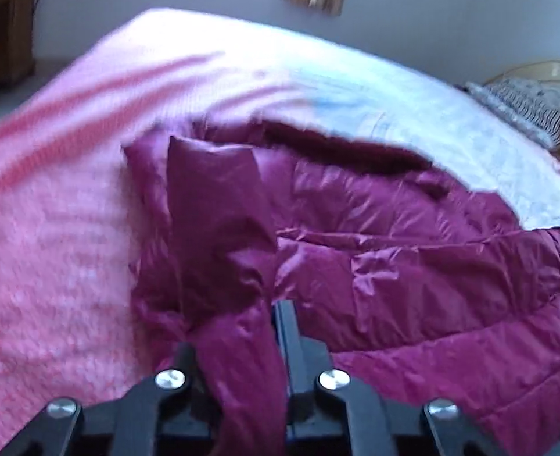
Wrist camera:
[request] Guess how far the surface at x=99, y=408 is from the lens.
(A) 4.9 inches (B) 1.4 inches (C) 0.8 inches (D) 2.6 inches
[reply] (D)
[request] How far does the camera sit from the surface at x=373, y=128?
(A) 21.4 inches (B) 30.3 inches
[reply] (A)
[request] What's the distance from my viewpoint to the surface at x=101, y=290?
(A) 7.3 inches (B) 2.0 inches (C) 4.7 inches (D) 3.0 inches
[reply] (A)
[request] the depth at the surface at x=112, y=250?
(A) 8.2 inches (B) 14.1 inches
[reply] (A)
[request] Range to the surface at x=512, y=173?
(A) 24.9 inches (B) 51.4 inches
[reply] (A)
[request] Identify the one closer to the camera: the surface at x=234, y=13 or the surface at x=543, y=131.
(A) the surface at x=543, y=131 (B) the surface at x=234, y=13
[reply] (A)
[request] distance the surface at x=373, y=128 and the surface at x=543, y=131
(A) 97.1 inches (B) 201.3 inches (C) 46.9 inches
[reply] (C)
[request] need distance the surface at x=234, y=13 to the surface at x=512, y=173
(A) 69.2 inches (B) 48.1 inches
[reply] (A)
